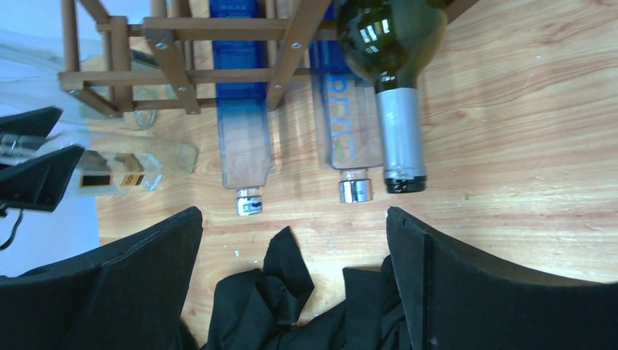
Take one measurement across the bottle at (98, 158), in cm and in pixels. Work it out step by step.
Real size ≈ 11.5 cm
Edges: (98, 132), (98, 195)
Apparent size = 195 - 132 = 63 px
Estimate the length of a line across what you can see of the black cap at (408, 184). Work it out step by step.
Real size ≈ 2.4 cm
Edges: (386, 186), (425, 183)
Apparent size = √((425 - 386)² + (186 - 183)²) = 39 px
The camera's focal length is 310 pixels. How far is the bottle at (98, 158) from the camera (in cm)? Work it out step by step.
Depth = focal length · real size / apparent size = 310 · 11.5 / 63 = 56.6 cm
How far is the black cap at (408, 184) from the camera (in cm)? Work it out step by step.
Depth = focal length · real size / apparent size = 310 · 2.4 / 39 = 19.1 cm
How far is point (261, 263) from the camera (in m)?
0.48
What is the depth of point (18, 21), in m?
0.64
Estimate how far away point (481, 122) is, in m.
0.32
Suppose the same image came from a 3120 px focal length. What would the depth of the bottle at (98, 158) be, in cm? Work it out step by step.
Depth = focal length · real size / apparent size = 3120 · 11.5 / 63 = 569.5 cm
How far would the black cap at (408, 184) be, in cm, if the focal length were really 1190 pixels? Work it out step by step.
Depth = focal length · real size / apparent size = 1190 · 2.4 / 39 = 73.2 cm
